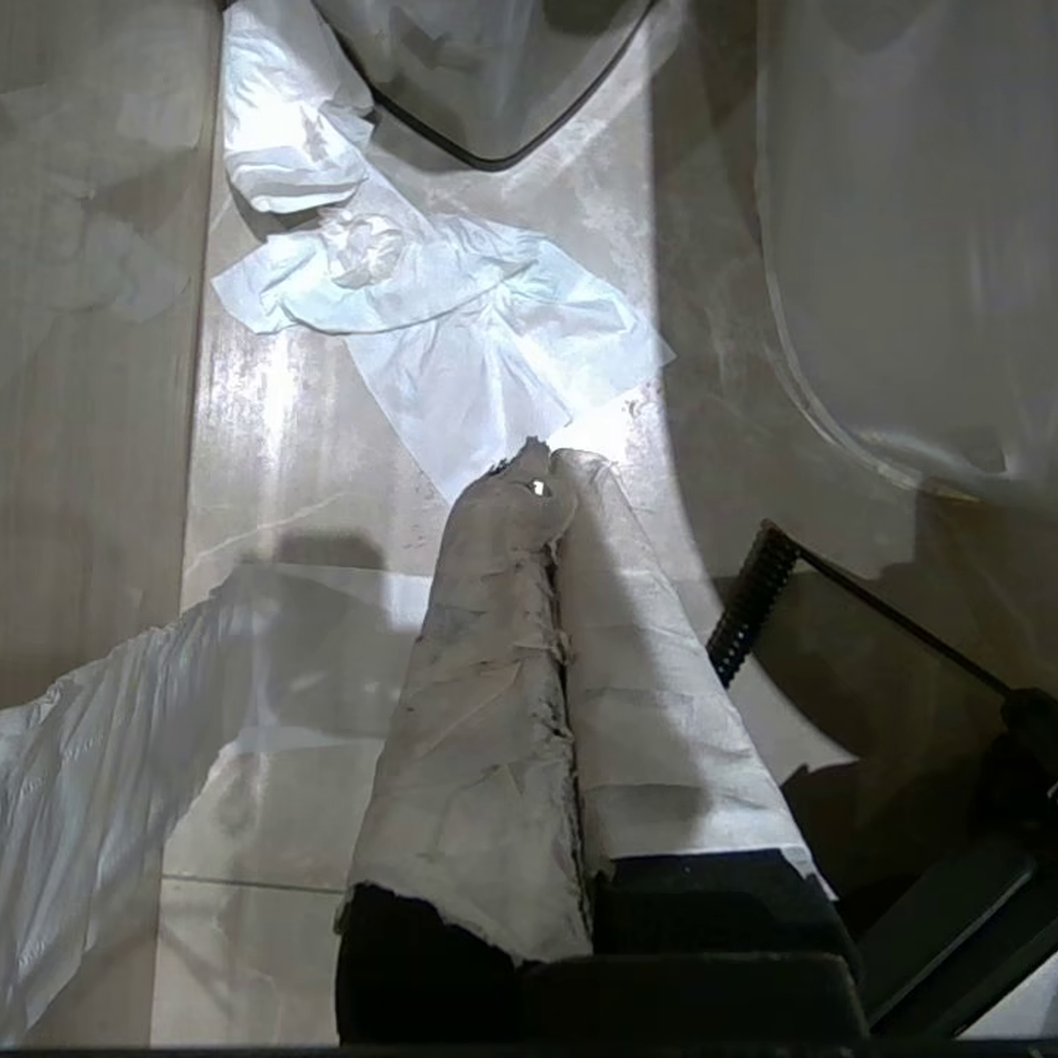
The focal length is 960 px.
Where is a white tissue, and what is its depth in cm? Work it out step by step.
Location: (299, 100)
Edges: (222, 106), (371, 106)
Size in pixels = 371 − 222 = 149 px
Physical size ≈ 8.7 cm
Depth = focal length × physical size / size in pixels = 960 × 8.7 / 149 = 56.1 cm
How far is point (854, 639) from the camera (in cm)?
59.6
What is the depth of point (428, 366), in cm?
57.6
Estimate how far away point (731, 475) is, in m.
0.601
